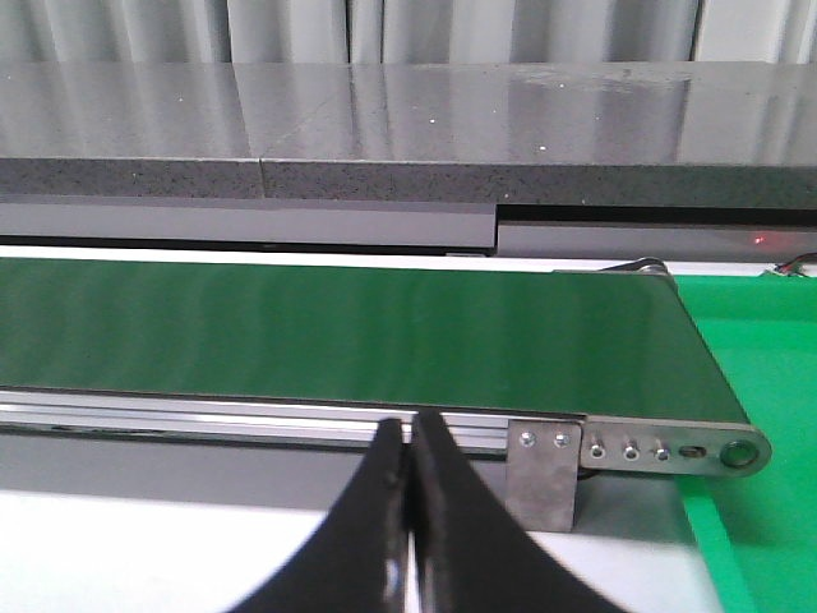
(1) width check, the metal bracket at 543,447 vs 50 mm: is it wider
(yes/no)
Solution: no
